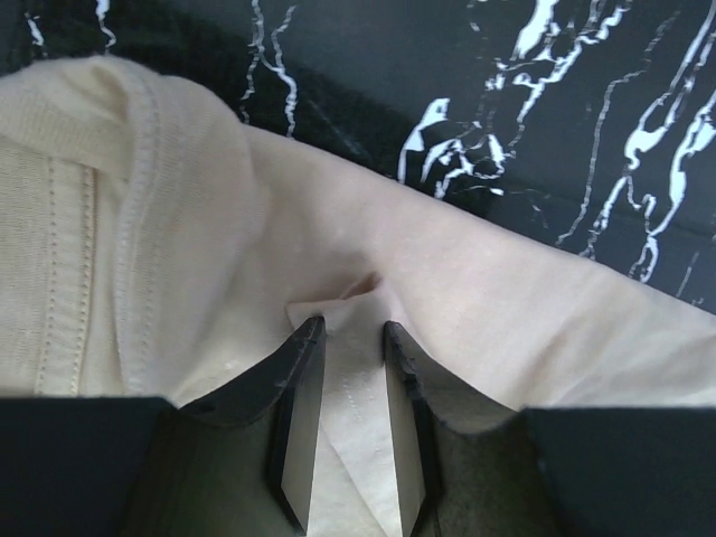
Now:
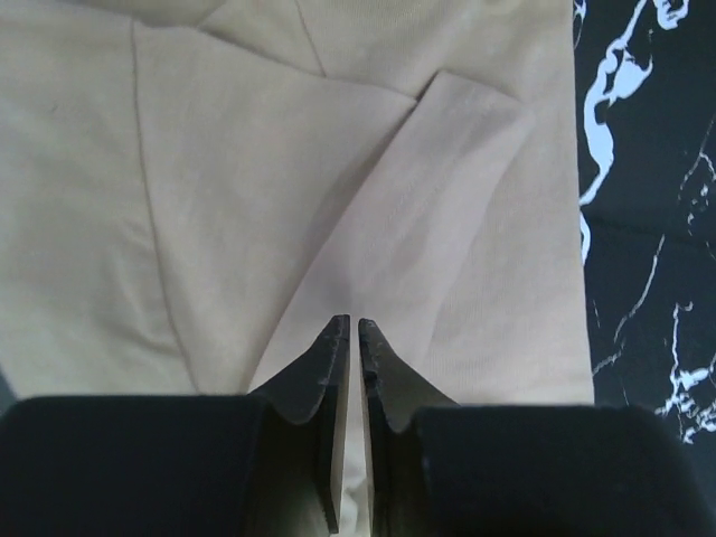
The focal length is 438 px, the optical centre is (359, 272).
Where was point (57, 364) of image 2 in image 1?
hidden
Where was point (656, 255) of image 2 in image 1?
[689, 266]
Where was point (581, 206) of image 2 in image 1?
[656, 235]
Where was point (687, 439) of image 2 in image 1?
on the gripper
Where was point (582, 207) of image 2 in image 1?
[656, 236]
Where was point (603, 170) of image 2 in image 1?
[674, 207]
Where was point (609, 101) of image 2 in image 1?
[689, 154]
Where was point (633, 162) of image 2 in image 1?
[692, 199]
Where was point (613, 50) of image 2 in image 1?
[701, 115]
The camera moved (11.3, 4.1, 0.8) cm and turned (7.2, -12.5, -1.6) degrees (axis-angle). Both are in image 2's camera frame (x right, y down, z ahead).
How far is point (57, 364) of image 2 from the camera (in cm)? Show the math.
Same point in image 1: hidden, so can't triangulate
Estimated depth ≈ 15.7 cm
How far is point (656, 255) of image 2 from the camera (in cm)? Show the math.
Same point in image 1: (689, 266)
Lens distortion: small
Without the rotation = (689, 266) rotated by (-7.2, 12.5, 1.6) degrees = (875, 340)
Parallax in x = 875 - 656 = 219 px
Pixels from centre = 875 - 359 = 516 px
Depth = (focal length × move right - pixels from centre × move ahead) / parallax = (438 × 11.3 - 516 × 0.8) / 219 = (4949.4 - 412.8) / 219 = 4536.6 / 219 = 20.7 cm
